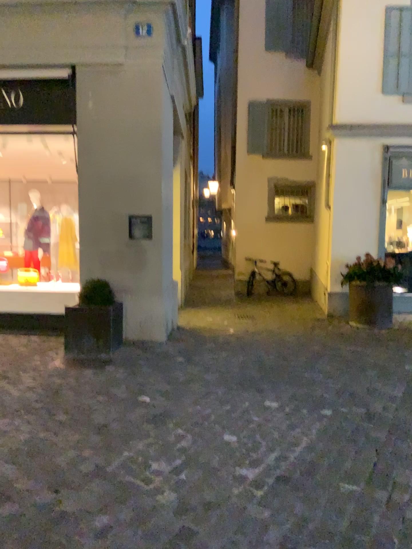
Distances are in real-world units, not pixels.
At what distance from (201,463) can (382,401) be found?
180 cm

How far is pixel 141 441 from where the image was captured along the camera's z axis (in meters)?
2.74

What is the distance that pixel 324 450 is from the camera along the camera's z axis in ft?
8.79

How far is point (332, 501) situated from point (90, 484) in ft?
3.86

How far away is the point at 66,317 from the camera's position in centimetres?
498

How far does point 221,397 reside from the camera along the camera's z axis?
11.8 ft

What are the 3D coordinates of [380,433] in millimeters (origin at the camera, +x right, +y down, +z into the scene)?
(1135, 1071, 2971)

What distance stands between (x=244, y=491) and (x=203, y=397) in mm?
1395

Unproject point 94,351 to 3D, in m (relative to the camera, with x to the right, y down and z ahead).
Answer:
(-1.16, 0.87, 4.77)

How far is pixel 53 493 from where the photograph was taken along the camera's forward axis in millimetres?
2197

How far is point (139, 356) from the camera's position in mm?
4770

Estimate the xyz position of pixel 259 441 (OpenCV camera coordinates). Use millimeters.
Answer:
(330, 1049, 2766)

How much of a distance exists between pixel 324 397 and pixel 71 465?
207 centimetres

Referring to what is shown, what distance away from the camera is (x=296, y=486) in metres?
2.26

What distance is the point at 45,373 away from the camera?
13.4 feet

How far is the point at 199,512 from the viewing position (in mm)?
2041
